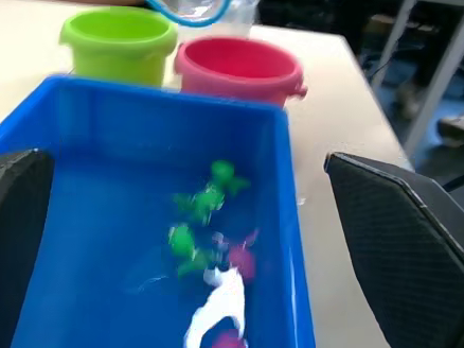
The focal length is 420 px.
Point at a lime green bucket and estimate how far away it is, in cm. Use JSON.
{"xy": [120, 56], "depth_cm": 37.0}
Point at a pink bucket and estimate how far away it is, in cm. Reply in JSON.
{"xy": [249, 70], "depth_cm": 39.7}
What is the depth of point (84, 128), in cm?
35.5
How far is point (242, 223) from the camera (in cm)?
29.6
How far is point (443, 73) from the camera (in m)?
1.267
